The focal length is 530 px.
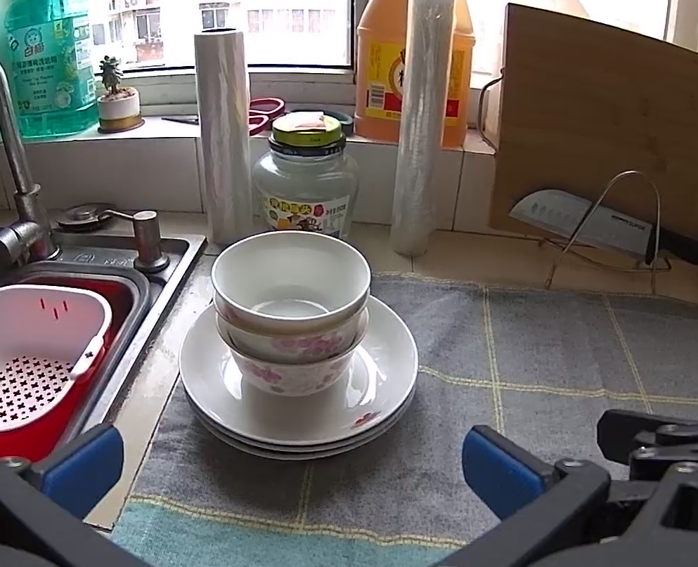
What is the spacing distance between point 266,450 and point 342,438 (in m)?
0.051

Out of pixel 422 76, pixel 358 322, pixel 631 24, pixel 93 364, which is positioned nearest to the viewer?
pixel 358 322

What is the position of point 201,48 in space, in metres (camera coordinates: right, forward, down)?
(-0.146, 0.485, -0.244)

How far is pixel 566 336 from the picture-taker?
49.9cm

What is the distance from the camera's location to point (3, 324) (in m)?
0.498

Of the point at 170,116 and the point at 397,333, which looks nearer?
the point at 397,333

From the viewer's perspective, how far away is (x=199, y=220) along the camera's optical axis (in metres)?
0.658

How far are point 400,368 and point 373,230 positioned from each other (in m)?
0.291

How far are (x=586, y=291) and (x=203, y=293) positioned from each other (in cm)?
43.1

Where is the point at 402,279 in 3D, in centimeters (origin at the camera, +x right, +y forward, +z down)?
(5.7, 55.8, -0.4)

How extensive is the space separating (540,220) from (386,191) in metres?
0.196

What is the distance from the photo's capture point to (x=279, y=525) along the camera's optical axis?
31.6 cm

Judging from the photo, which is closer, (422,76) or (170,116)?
(422,76)

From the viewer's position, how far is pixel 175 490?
32.5 centimetres

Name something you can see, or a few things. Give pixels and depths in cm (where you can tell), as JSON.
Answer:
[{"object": "cutting board", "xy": [622, 129], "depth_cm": 51.9}, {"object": "glass jar", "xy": [306, 180]}, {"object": "red basin", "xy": [7, 353], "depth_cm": 50.5}]

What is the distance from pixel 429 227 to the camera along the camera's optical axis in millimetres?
602

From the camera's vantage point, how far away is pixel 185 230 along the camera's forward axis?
2.089 feet

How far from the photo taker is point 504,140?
1.754ft
